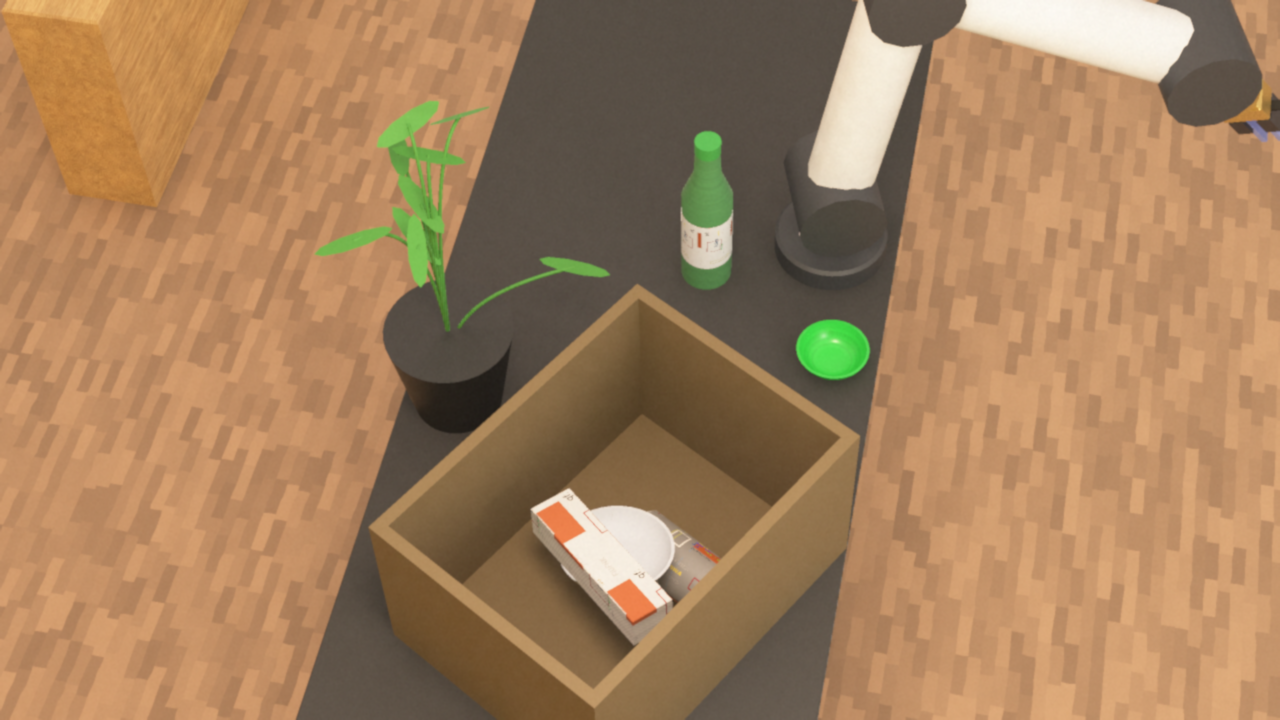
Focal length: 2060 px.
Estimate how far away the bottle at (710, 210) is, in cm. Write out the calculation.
Real size: about 5.9 cm
Opposite edges: (681, 210), (732, 210)
Apparent size = 732 - 681 = 51 px
Distance from the camera = focal length * real size / apparent size = 2060 * 5.9 / 51 = 238.3 cm
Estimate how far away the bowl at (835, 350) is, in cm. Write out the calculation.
Real size: about 8.2 cm
Opposite edges: (797, 350), (868, 350)
Apparent size = 868 - 797 = 71 px
Distance from the camera = focal length * real size / apparent size = 2060 * 8.2 / 71 = 237.9 cm
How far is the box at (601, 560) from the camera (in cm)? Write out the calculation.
Real size: about 5.7 cm
Opposite edges: (578, 581), (620, 544)
Apparent size = sqrt((620 - 578)^2 + (581 - 544)^2) = 56 px
Distance from the camera = focal length * real size / apparent size = 2060 * 5.7 / 56 = 209.7 cm
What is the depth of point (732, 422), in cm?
222.0
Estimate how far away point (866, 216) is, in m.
2.37
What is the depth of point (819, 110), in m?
2.64
